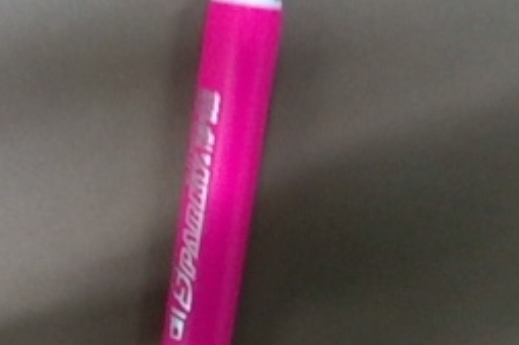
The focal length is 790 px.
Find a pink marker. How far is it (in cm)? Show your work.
Pixel: (213, 272)
Endpoints: (172, 260), (243, 270)
Size in the image = sqrt((243 - 172)**2 + (270 - 260)**2) = 72 px
Physical size ~ 1.5 cm
Depth = focal length * physical size / size in the image = 790 * 1.5 / 72 = 16.5 cm
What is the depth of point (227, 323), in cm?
16.6
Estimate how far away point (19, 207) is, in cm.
17.4
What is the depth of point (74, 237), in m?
0.176
